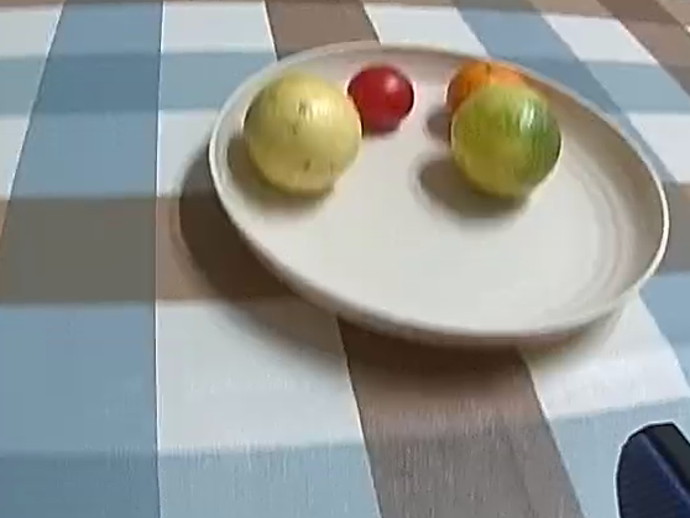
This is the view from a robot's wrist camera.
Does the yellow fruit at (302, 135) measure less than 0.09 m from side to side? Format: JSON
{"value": true}

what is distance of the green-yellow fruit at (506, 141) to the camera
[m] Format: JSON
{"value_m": 0.366}

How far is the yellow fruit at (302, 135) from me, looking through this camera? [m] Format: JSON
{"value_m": 0.354}

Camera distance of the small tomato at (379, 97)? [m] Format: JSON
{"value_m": 0.426}

